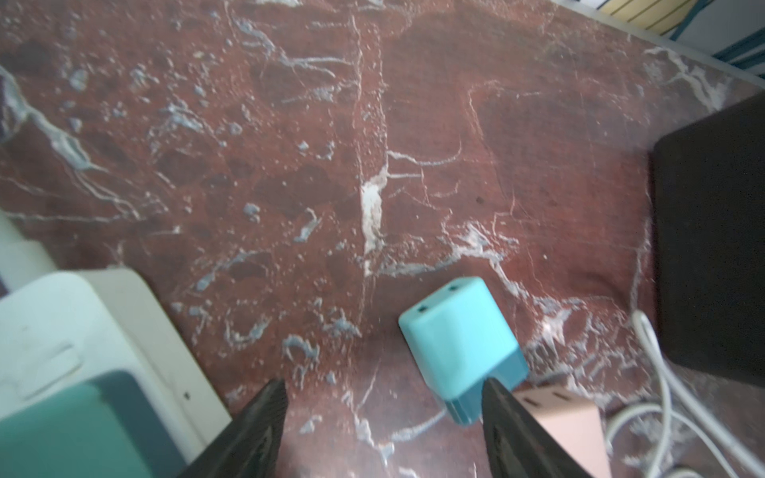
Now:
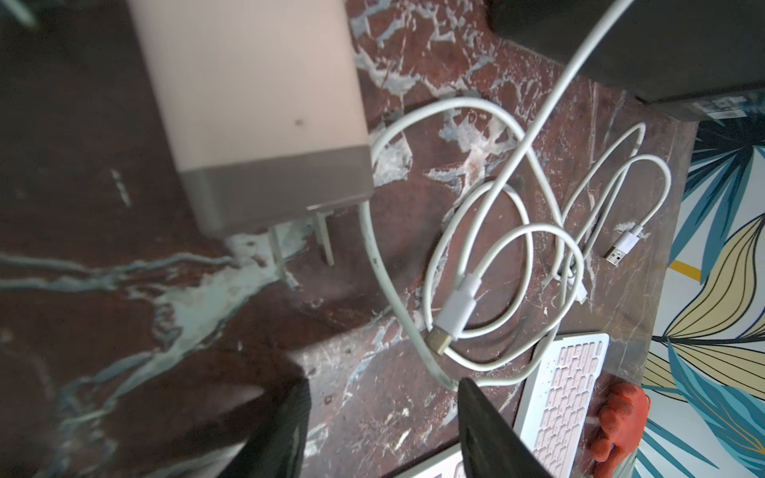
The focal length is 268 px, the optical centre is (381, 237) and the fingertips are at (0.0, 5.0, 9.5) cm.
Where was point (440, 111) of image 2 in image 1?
[630, 416]
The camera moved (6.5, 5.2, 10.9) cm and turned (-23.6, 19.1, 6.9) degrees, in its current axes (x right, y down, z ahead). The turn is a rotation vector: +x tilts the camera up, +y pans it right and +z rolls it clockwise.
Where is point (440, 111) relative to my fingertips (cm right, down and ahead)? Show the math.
In image 1: (630, 416)
Lens distortion: small, but non-square pixels can throw off triangulation
Depth ≈ 11.1 cm
Right of the camera ≈ 2.4 cm
Down from the camera ≈ -4.9 cm
From the fingertips = (right, down, depth) - fingertips = (2.4, -4.9, 11.1) - (0.0, 5.0, 9.5) = (2.4, -9.9, 1.6) cm
Between the fingers? no
